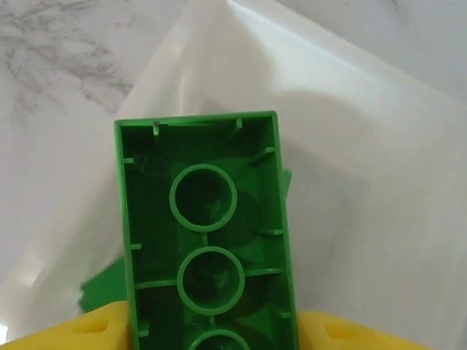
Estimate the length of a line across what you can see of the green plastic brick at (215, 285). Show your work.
True size ≈ 3.2 cm
Edge pixels: (128, 292), (290, 279)
Apparent size = √((290 − 128)² + (292 − 279)²) = 163 px
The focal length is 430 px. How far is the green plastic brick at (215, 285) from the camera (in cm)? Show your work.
Depth = focal length × true size / apparent size = 430 × 3.2 / 163 = 8.4 cm
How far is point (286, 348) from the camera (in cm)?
8.7
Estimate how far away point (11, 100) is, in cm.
21.8
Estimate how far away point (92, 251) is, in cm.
16.0
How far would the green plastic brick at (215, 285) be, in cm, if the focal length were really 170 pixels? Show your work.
Depth = focal length × true size / apparent size = 170 × 3.2 / 163 = 3.3 cm
